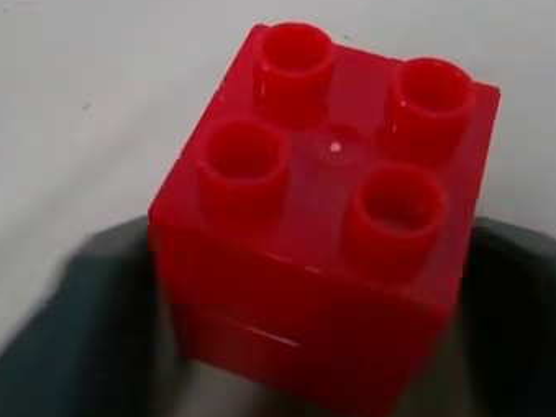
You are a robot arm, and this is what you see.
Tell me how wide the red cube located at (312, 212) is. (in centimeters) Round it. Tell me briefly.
The real-world width of the red cube located at (312, 212) is close to 3cm.
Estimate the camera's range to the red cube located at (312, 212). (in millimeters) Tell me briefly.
The z-distance from the camera to the red cube located at (312, 212) is 72mm.
